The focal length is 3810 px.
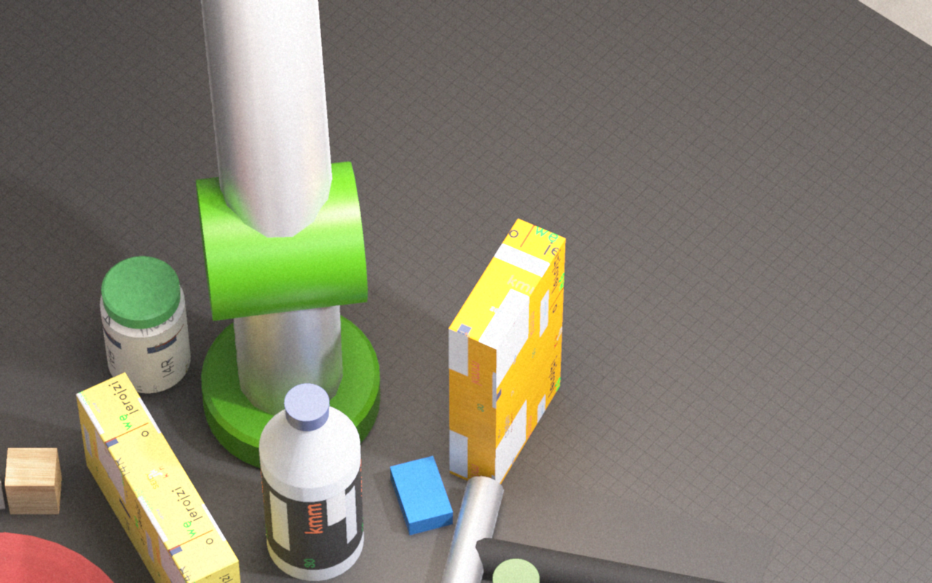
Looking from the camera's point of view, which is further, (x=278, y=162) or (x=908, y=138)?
(x=908, y=138)

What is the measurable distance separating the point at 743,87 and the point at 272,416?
0.481m

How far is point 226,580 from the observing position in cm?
259.6

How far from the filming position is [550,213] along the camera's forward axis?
2868 mm

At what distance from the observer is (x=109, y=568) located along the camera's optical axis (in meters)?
2.690

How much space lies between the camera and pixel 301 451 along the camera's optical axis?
2572mm

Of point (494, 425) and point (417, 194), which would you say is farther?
point (417, 194)

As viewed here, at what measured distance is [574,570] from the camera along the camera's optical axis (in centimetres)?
266.1

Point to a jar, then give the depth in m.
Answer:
(145, 323), 2.700 m

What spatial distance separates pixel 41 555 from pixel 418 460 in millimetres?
276

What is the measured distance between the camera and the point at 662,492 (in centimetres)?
272.7

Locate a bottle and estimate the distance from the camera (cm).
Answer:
(312, 487), 258.3 cm

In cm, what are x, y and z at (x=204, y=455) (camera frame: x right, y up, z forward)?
(-18.8, -11.8, 274.4)

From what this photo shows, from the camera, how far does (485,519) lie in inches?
105.69

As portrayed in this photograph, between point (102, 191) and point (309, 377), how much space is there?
288 mm

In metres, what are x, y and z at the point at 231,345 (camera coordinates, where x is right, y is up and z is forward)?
(-0.170, -0.039, 2.757)

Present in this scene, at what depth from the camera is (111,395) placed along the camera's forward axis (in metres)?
2.661

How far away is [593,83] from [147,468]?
528mm

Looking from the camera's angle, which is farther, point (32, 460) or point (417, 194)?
point (417, 194)
